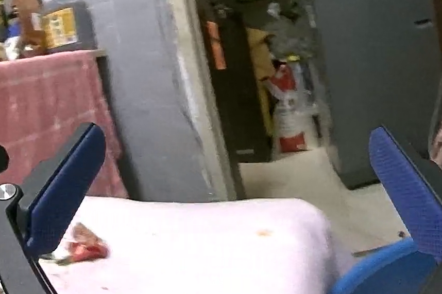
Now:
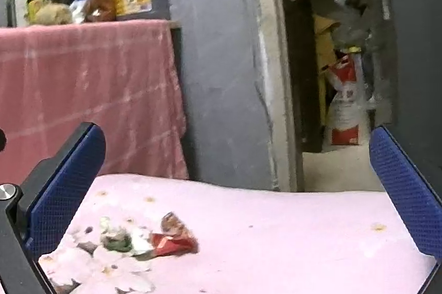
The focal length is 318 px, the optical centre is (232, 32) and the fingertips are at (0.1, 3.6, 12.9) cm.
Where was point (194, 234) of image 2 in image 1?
[105, 241]
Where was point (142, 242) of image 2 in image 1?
[62, 250]
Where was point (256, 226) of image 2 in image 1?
[161, 234]
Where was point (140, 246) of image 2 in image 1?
[59, 254]
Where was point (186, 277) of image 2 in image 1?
[97, 279]
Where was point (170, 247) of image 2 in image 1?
[84, 254]
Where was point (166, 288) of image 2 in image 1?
[78, 287]
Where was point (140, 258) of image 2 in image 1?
[60, 263]
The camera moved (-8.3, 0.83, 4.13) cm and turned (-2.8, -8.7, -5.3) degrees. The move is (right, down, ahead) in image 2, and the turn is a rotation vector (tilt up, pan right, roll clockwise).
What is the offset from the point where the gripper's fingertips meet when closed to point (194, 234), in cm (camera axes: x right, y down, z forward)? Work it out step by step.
In image 1: (105, 241)
Lens distortion: too large to triangulate
Depth by eye: about 28.6 cm
Right of the camera: about -4.1 cm
Down from the camera: about 21.4 cm
Offset = (right, down, depth) - fingertips = (-4.1, 21.4, 28.6) - (0.1, 3.6, 12.9) = (-4.2, 17.8, 15.7) cm
If I closed now, would that point be between the fingertips? no
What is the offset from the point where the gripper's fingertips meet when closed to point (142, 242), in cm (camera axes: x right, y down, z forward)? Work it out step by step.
In image 1: (62, 250)
Lens distortion: too large to triangulate
Depth by eye: about 25.1 cm
Right of the camera: about -8.8 cm
Down from the camera: about 20.6 cm
Offset = (right, down, depth) - fingertips = (-8.8, 20.6, 25.1) - (0.1, 3.6, 12.9) = (-8.9, 17.0, 12.2) cm
If I closed now, would that point be between the fingertips? no
